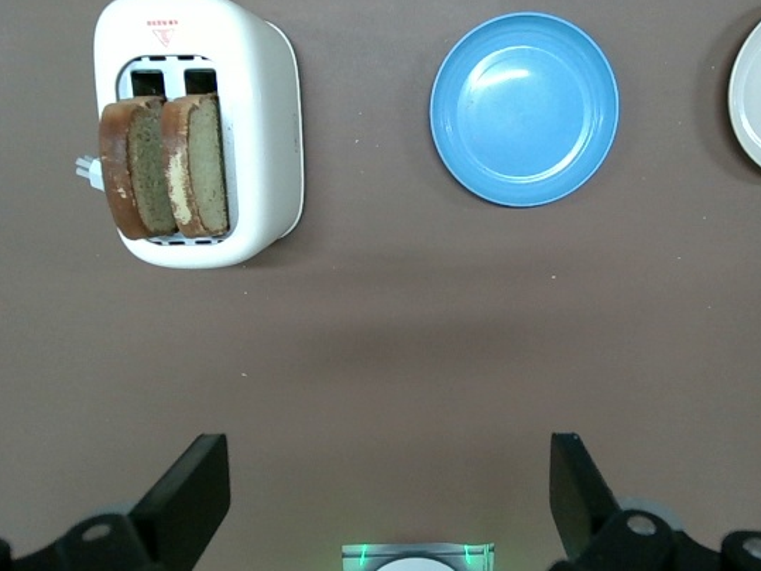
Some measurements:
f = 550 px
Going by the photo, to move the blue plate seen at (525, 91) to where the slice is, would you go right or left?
left

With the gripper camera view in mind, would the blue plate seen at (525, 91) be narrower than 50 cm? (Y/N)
Y

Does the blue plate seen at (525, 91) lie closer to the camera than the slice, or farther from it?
farther

